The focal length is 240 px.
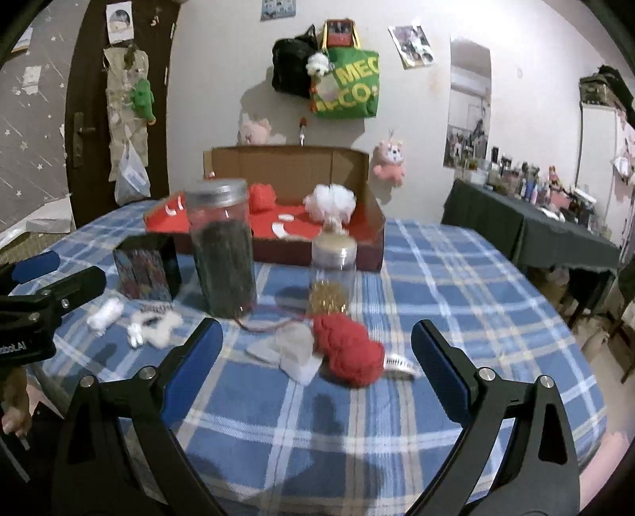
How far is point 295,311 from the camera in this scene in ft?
0.800

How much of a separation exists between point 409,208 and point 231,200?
1.352m

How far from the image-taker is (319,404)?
150 millimetres

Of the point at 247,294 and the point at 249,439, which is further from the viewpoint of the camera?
the point at 247,294

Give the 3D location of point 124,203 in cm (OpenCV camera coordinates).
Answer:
(-100.9, -26.1, 98.5)

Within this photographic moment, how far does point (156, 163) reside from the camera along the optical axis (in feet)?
4.124

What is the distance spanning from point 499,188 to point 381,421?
4.451 feet

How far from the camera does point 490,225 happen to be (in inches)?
33.57

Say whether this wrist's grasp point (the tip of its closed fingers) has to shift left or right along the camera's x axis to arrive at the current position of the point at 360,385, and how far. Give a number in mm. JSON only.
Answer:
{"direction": "right", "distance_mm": 33}

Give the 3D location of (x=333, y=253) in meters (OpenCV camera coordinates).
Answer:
(0.015, 0.000, 0.202)

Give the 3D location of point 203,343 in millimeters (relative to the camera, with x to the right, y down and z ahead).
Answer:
(-45, 36, 87)

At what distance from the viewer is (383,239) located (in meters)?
0.291

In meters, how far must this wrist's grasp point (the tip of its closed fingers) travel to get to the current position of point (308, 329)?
0.083

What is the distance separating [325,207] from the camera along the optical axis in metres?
0.433

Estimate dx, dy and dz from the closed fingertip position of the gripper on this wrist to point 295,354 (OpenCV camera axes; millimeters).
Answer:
(-17, 43, 53)

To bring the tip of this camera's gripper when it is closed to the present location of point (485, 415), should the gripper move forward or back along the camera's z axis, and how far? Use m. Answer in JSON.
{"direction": "back", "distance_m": 0.086}

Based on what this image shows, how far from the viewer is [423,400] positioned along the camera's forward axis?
0.147 m

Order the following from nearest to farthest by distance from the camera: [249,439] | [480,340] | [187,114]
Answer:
[249,439] < [480,340] < [187,114]

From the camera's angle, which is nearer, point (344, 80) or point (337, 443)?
point (337, 443)

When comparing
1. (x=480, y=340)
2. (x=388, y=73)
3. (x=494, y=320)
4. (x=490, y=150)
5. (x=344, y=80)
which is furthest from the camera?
(x=490, y=150)

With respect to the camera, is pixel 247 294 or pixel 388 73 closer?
pixel 247 294

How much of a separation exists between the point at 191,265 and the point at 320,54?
1100 mm

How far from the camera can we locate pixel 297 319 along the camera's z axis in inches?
9.24

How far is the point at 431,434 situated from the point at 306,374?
4.16 inches

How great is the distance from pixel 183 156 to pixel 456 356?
1.709 metres

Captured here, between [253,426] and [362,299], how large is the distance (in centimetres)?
17.7

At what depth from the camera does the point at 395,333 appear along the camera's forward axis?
0.708ft
